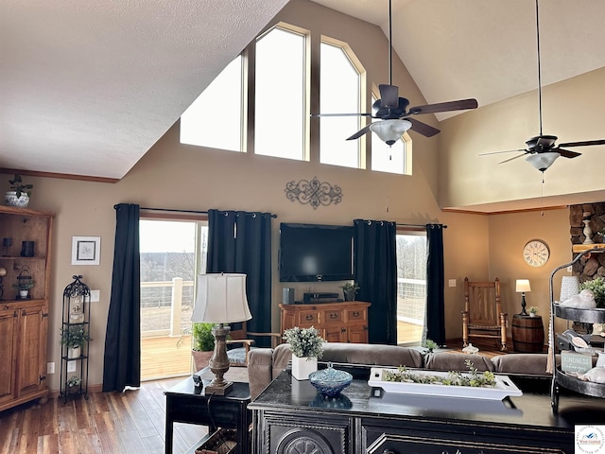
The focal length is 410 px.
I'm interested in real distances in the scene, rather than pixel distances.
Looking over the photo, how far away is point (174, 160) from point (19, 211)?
1832 mm

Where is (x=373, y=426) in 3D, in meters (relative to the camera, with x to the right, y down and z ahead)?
(0.29, 0.81, 1.66)

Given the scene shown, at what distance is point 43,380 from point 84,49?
3.93 metres

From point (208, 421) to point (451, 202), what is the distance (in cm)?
588

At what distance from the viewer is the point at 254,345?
5418 millimetres

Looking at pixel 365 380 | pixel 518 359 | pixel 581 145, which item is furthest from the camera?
pixel 581 145

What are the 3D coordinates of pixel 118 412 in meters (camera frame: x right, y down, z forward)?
(-1.84, 1.86, 4.06)

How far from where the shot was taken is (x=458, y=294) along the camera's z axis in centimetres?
758

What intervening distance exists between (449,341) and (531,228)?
2520 mm

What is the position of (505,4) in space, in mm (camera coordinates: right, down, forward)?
(2660, -2920, 5324)

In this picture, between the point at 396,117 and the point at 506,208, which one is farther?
the point at 506,208

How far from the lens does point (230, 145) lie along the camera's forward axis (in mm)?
5781

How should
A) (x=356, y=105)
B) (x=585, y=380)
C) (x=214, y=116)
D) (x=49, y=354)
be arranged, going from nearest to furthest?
(x=585, y=380) → (x=49, y=354) → (x=214, y=116) → (x=356, y=105)

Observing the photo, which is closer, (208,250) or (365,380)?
(365,380)

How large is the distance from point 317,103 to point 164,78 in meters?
4.62

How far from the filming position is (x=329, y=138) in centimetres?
663

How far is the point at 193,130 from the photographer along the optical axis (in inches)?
218

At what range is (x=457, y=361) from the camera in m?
2.56

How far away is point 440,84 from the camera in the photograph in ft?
22.6

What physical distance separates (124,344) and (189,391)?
2.38 metres

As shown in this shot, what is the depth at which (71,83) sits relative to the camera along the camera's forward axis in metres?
2.12

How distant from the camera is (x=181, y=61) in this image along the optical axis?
1.93 m

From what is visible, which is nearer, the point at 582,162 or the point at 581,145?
the point at 581,145
